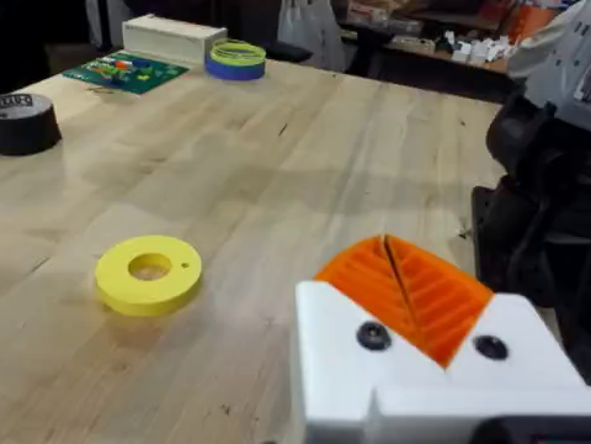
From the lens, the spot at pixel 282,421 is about 302 millimetres away.
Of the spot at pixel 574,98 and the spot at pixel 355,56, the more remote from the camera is the spot at pixel 355,56.
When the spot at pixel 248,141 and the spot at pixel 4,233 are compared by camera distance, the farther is the spot at pixel 248,141.
